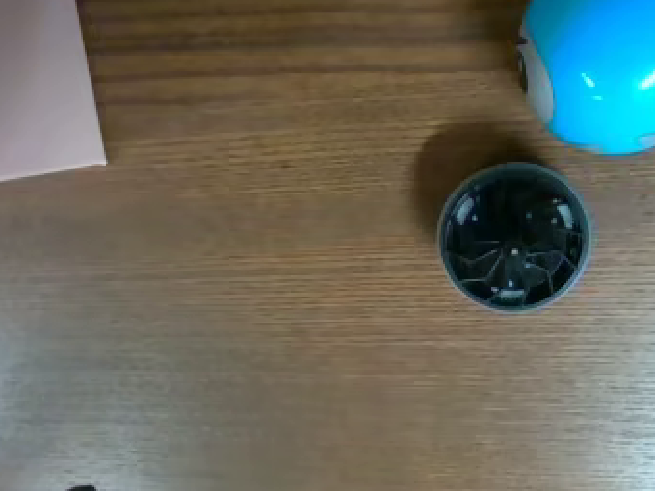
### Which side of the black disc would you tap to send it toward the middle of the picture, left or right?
Right.

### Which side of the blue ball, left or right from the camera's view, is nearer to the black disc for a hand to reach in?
Left.

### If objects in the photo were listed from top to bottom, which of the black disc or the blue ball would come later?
The black disc.

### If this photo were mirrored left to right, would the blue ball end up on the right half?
No.

